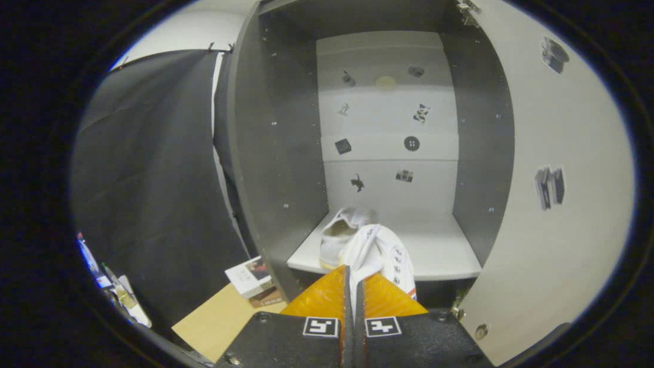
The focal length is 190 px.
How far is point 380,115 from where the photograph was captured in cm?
42.4

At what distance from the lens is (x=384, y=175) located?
1.505 feet

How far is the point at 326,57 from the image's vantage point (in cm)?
42.0

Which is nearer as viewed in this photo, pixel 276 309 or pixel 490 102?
pixel 490 102

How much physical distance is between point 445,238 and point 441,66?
481 mm

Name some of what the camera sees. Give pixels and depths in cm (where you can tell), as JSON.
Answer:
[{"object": "box", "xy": [250, 275], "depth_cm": 52.0}, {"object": "shelf", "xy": [438, 253], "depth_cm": 27.8}, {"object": "dark cloth", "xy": [154, 182]}, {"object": "door", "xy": [545, 211]}, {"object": "shoe", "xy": [382, 253]}, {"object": "hinge", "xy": [467, 7]}]

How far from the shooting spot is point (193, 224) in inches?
29.52

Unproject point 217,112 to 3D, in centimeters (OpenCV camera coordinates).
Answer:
(-59.8, -43.8, 82.7)

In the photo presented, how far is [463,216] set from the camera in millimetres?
334

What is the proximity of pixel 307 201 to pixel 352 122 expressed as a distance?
0.806 ft

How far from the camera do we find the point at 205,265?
0.764m

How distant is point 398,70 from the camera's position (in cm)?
37.2

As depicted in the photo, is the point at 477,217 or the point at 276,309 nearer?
the point at 477,217

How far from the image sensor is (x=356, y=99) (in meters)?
0.432

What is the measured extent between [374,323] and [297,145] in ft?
1.192

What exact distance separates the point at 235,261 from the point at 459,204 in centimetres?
107.3

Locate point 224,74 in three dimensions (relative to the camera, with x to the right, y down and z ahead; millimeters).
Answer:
(-611, -712, 780)
